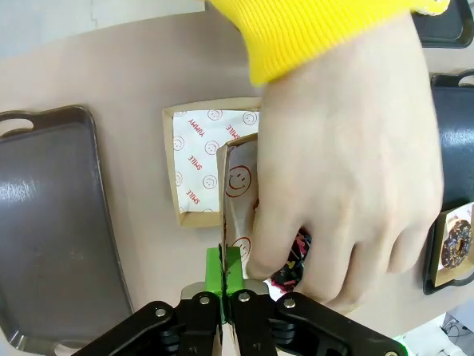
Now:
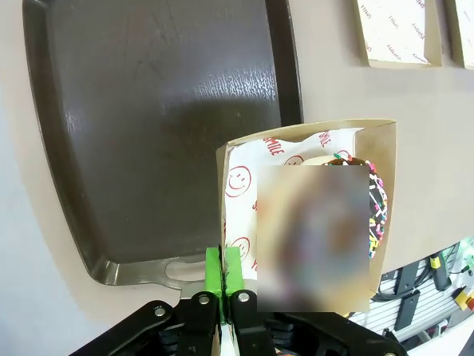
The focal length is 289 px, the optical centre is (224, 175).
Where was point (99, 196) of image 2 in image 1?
[8, 293]
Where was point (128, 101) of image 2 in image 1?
[15, 237]
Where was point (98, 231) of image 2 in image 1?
[12, 315]
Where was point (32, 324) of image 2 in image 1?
out of view
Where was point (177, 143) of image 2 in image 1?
[47, 270]
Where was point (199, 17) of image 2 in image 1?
[50, 180]
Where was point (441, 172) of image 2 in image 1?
hidden
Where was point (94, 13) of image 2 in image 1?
out of view
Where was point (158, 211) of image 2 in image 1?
[44, 311]
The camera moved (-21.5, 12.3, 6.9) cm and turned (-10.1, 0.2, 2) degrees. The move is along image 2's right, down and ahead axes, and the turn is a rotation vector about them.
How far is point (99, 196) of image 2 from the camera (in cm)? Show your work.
Same point in image 1: (8, 293)
Lens distortion: too large to triangulate
Depth by eye ≈ 32.9 cm
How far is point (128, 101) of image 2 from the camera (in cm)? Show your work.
Same point in image 1: (15, 237)
Lens distortion: too large to triangulate
Depth by eye ≈ 29.7 cm
